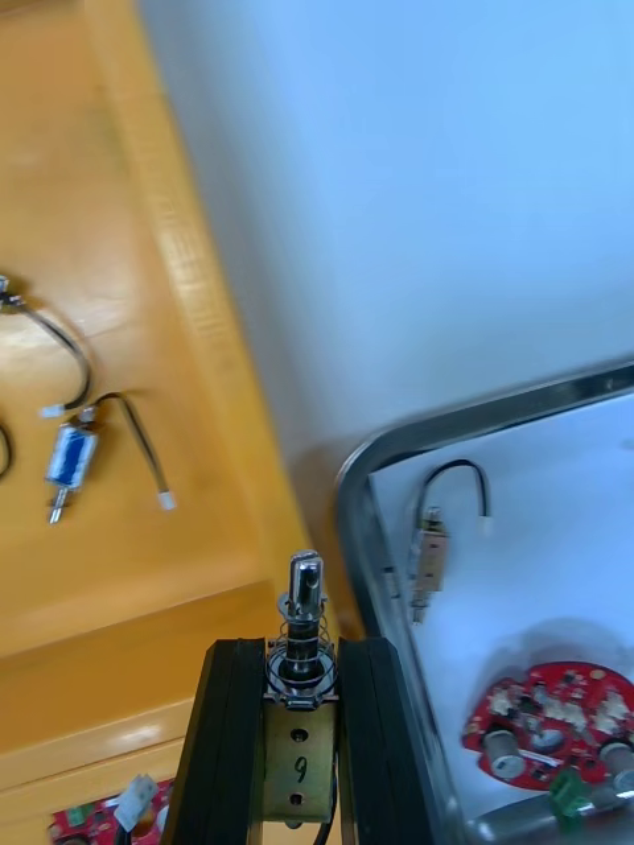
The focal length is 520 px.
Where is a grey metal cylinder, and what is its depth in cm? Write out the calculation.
Pixel: (502, 753)
Edge pixels: (489, 761), (518, 749)
Size in the image = sqrt((518 - 489)**2 + (761 - 749)**2) = 31 px
True size ~ 1.6 cm
Depth = focal length * true size / size in the image = 520 * 1.6 / 31 = 26.8 cm
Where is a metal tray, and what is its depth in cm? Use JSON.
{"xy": [564, 424], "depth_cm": 24.9}
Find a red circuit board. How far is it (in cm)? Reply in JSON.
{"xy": [577, 710], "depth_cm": 26.1}
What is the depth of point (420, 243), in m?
0.234
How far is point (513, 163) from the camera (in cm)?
23.0
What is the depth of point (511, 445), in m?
0.249
